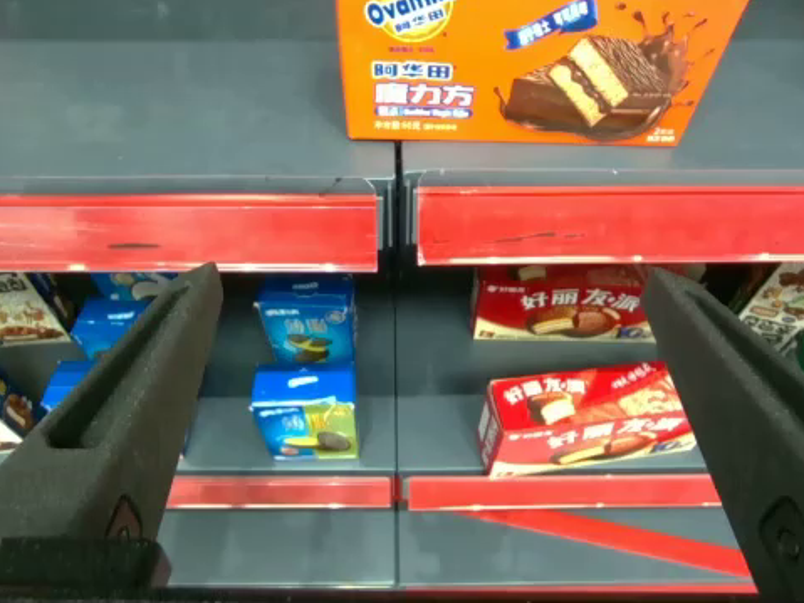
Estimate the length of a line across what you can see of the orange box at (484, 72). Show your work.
Physical span ≈ 18.4 cm
Endpoints: (343, 72), (712, 72)
Span in pixels = 712 - 343 = 369 px
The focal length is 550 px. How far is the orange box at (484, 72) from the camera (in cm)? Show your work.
Distance = focal length * physical span / span in pixels = 550 * 18.4 / 369 = 27.4 cm
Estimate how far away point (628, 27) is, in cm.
25.4
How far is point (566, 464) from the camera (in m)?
0.600
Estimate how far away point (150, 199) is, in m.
0.283
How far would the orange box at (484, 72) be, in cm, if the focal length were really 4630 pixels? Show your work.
Distance = focal length * physical span / span in pixels = 4630 * 18.4 / 369 = 230.9 cm
